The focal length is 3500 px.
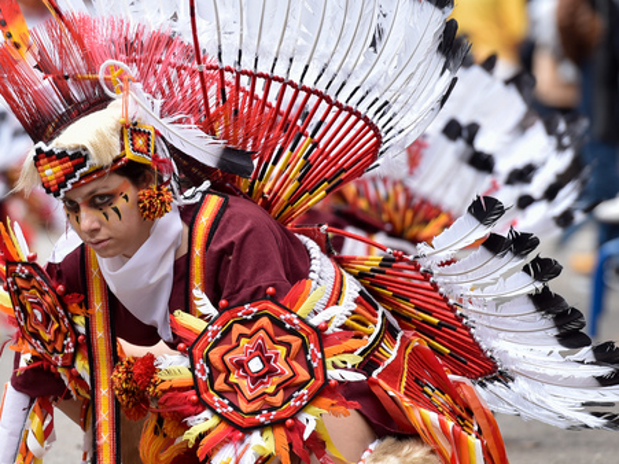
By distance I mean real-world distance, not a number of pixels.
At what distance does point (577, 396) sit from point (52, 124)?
1.36 metres

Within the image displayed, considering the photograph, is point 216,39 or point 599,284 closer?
point 216,39

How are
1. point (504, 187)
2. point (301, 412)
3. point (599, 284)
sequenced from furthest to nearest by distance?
point (599, 284) > point (504, 187) > point (301, 412)

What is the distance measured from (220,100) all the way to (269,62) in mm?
162

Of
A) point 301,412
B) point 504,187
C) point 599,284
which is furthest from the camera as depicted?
point 599,284

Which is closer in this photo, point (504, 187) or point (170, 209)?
point (170, 209)

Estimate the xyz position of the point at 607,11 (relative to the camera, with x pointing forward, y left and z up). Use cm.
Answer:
(1957, -165, 122)

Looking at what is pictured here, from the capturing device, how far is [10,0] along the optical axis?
307 inches

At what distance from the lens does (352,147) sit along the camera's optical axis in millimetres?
8231

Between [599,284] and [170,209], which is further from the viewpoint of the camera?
[599,284]

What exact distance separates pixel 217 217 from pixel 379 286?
0.56 meters

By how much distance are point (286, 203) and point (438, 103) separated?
46cm

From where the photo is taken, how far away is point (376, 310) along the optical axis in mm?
7850

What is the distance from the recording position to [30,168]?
24.9ft

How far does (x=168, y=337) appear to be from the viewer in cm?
789

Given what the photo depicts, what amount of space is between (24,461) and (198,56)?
3.28 feet

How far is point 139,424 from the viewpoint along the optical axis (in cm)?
797

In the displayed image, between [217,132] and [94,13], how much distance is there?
0.40 metres

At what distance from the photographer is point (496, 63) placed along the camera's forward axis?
36.6 feet

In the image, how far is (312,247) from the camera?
26.1 ft

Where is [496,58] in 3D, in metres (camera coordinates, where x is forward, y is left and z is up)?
(11.18, -0.59, 0.55)

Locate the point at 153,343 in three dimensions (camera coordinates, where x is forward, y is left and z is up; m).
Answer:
(8.03, 0.36, -0.26)

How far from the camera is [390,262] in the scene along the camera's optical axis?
8.06 m
